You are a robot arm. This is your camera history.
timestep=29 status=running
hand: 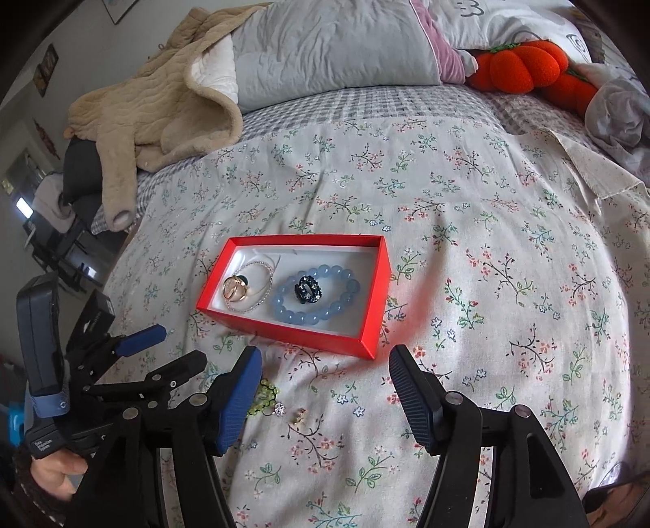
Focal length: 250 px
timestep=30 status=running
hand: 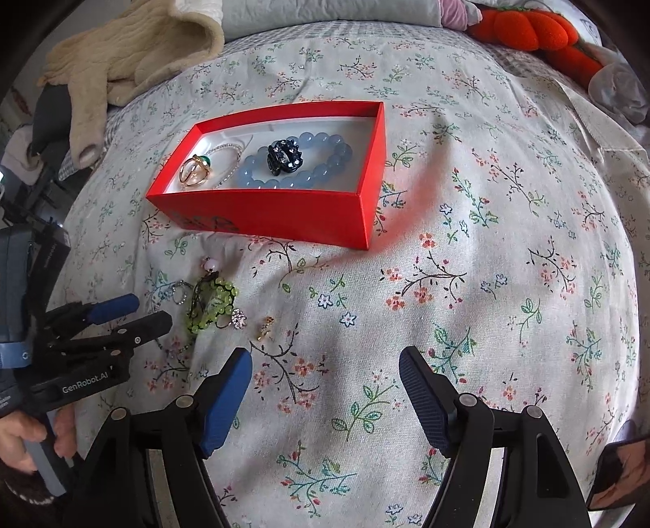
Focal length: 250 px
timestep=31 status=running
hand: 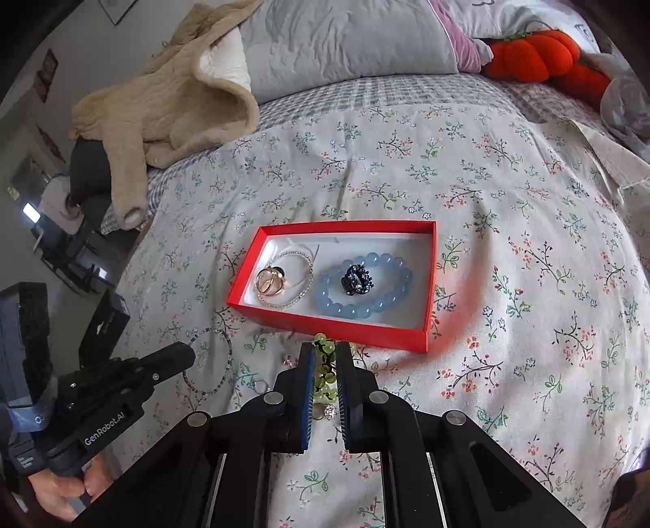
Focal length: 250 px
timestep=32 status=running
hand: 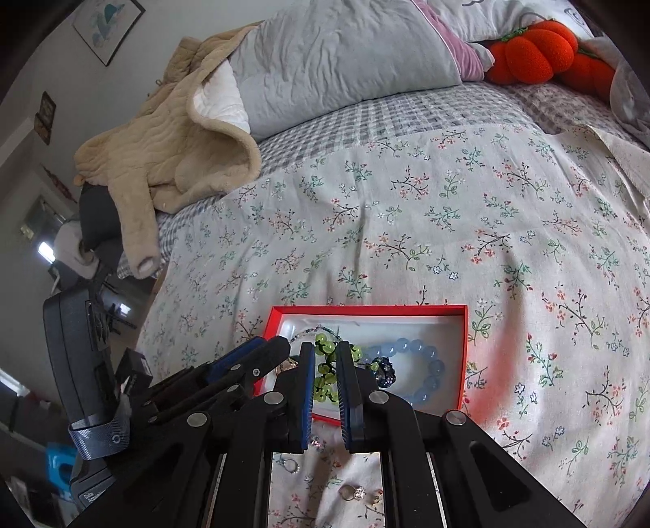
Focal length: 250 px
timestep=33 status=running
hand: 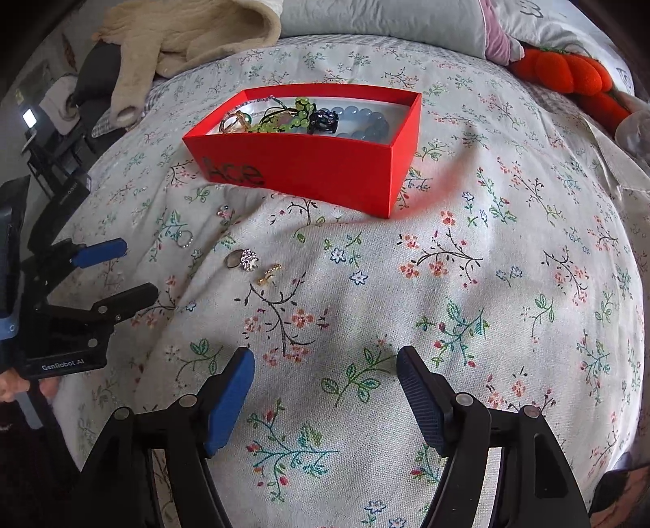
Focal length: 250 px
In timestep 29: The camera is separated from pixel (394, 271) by 0.251 m.
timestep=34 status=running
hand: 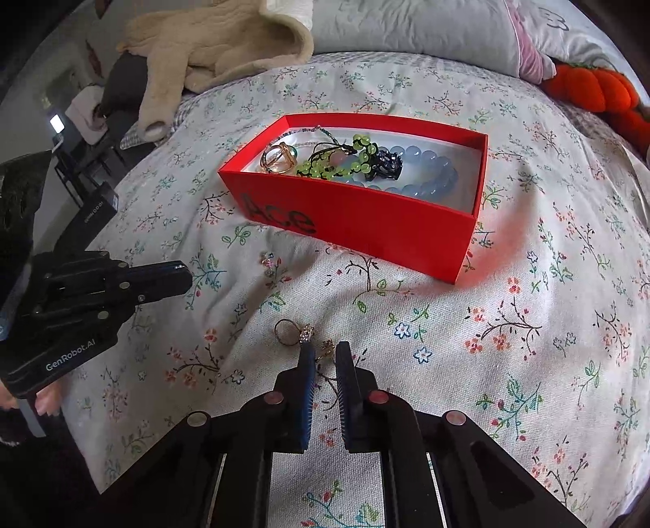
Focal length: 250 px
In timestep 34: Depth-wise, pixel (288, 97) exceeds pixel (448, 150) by 0.230 m.
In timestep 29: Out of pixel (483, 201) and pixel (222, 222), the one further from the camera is pixel (222, 222).
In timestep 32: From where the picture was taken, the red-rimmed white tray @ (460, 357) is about 0.148 m away.
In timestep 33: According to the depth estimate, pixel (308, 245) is 0.153 m from the camera.
